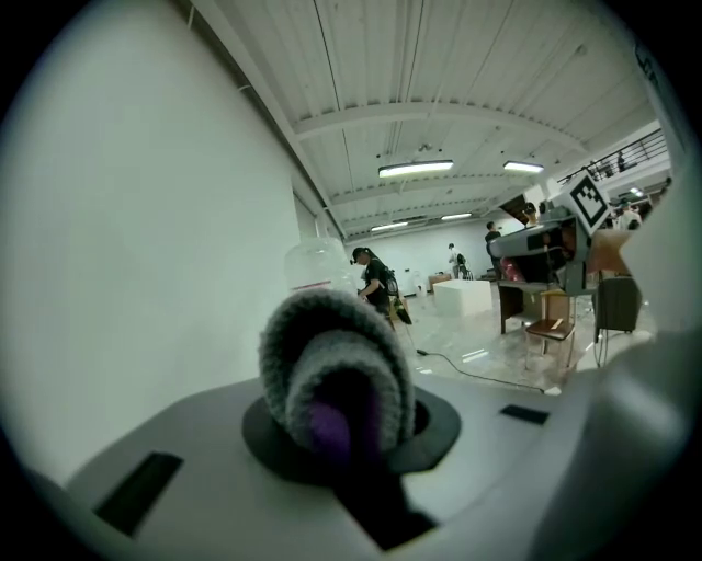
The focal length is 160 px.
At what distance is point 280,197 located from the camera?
1255 millimetres

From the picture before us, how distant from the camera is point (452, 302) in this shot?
3062mm

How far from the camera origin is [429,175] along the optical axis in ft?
9.11

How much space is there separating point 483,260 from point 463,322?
3272mm

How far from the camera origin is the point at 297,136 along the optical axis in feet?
4.23

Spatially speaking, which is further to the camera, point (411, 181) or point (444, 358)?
point (411, 181)

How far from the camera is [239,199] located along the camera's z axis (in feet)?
2.40

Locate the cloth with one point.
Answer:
(336,373)

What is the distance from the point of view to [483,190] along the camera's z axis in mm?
3333

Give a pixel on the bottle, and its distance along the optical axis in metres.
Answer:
(319,260), 0.578 metres

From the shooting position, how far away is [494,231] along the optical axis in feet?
9.54

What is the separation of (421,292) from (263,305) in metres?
4.41

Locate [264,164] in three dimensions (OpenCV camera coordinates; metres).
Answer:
(-0.649, -0.889, 1.034)

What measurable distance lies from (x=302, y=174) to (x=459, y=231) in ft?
15.21

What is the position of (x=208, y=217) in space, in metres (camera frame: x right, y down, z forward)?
(-0.568, -0.256, 0.526)

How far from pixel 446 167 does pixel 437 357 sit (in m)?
2.67

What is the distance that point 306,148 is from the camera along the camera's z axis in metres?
1.67

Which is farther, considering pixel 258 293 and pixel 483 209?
pixel 483 209

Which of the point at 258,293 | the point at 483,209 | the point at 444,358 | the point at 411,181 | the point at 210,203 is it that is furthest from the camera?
the point at 483,209
